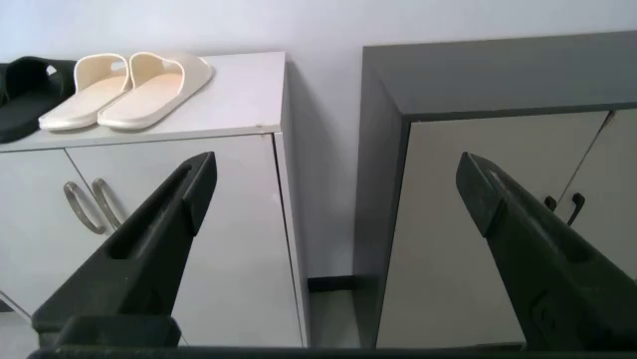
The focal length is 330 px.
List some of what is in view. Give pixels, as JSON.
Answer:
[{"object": "white cabinet", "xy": [239, 199]}]

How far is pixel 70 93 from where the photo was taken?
46.1 centimetres

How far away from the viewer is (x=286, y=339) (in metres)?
0.663

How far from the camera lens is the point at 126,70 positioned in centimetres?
47.4
